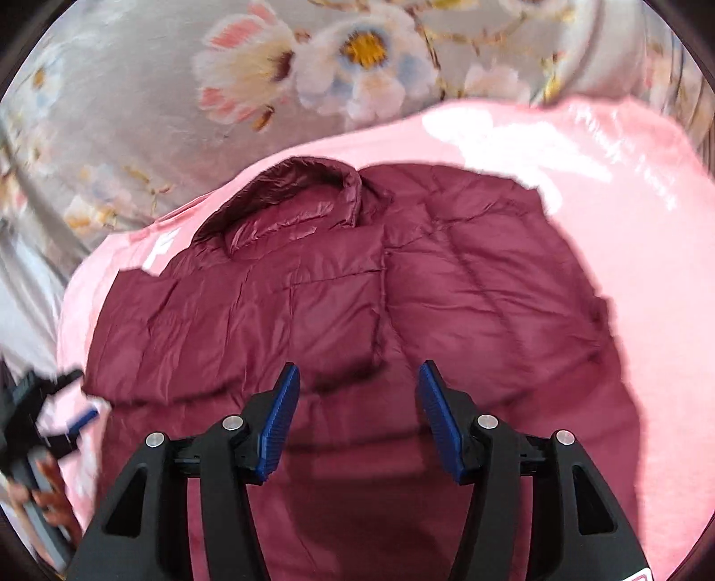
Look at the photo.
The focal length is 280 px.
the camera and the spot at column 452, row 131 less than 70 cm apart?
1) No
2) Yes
2
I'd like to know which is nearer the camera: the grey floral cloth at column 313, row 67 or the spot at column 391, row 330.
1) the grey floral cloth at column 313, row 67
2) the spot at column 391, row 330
2
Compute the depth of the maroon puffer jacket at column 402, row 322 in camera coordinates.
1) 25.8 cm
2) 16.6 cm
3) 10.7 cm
2
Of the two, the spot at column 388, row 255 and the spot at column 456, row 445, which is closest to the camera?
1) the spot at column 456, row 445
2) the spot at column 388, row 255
1
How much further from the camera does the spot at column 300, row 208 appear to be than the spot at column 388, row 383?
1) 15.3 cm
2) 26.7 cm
1
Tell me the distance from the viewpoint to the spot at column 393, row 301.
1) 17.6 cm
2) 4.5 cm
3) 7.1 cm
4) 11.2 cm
1
